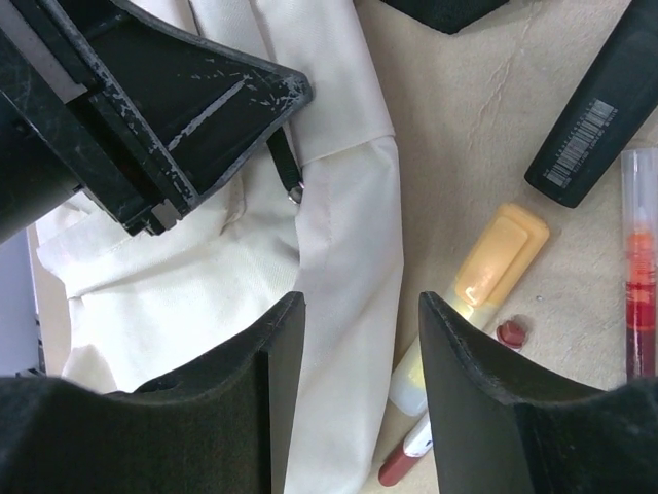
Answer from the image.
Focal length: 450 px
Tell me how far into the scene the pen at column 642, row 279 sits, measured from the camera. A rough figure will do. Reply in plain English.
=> Relative to the camera, the pen at column 642, row 279 sits at a depth of 0.15 metres.
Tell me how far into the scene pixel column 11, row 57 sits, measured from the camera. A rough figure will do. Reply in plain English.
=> Relative to the camera, pixel column 11, row 57 sits at a depth of 0.12 metres.
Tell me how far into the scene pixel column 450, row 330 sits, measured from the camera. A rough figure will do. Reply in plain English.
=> Relative to the camera, pixel column 450, row 330 sits at a depth of 0.10 metres.
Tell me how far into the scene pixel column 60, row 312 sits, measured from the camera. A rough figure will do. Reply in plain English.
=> Relative to the camera, pixel column 60, row 312 sits at a depth of 0.56 metres.
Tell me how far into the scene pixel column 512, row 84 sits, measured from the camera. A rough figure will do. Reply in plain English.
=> Relative to the camera, pixel column 512, row 84 sits at a depth of 0.18 metres.
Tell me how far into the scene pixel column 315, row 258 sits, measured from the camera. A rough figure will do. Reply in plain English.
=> Relative to the camera, pixel column 315, row 258 sits at a depth of 0.19 metres.
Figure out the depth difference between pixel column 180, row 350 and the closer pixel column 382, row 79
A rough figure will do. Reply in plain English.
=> The depth gap between pixel column 382, row 79 and the farther pixel column 180, row 350 is 0.04 metres.
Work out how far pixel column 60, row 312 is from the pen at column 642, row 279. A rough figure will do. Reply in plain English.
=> Pixel column 60, row 312 and the pen at column 642, row 279 are 0.61 metres apart.
